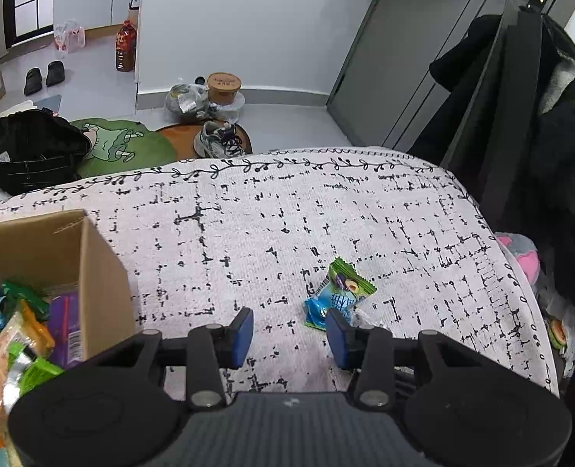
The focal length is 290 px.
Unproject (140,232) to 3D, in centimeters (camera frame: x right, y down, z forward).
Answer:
(-13.1, -0.2, 23.4)

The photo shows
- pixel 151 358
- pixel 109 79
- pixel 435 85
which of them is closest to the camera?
pixel 151 358

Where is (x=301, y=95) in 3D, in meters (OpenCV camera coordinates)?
(0.065, -0.668, 1.284)

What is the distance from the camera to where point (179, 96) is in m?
0.912

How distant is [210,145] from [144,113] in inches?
16.85

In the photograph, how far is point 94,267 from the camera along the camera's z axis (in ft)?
0.411

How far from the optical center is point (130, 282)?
0.210 m

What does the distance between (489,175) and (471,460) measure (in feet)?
1.278

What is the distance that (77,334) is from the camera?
5.37 inches

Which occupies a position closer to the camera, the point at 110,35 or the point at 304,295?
the point at 304,295

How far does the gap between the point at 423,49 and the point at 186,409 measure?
1.145 metres

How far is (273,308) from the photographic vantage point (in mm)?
226

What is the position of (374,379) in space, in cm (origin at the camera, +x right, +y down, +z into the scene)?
(2.3, 3.8, 6.6)

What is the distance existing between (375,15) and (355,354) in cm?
135.3

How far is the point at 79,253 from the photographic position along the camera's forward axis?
147mm

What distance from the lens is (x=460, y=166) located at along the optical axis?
39.2cm

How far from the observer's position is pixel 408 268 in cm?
26.3

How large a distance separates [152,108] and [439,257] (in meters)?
1.187

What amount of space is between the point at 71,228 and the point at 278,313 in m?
0.164

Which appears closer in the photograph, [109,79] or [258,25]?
[258,25]

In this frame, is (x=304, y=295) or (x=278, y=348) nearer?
(x=278, y=348)

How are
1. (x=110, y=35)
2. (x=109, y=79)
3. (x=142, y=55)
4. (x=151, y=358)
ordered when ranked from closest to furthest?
(x=151, y=358) < (x=142, y=55) < (x=109, y=79) < (x=110, y=35)

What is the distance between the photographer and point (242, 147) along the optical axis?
98.0cm
